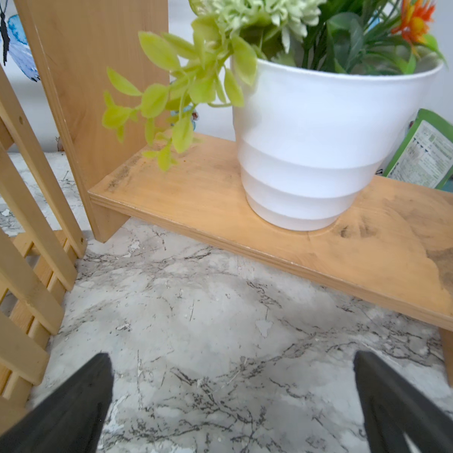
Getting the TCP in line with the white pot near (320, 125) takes 48 millimeters right and 72 millimeters up.
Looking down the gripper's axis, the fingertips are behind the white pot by 82 millimeters.
